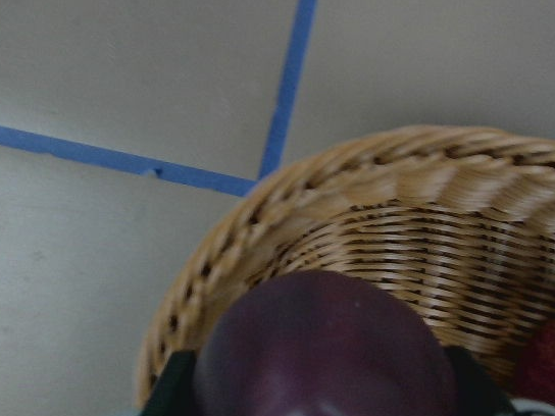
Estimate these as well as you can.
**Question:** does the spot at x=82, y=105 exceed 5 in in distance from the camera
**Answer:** yes

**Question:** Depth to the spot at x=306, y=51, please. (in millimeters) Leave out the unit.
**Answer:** 246

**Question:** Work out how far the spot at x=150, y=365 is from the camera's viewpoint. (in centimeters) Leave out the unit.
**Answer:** 19.1

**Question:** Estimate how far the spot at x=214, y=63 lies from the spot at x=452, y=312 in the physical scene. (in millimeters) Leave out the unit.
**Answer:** 181

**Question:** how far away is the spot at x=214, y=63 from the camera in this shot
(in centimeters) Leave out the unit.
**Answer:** 24.5

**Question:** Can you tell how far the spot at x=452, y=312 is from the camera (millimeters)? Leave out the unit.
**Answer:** 252

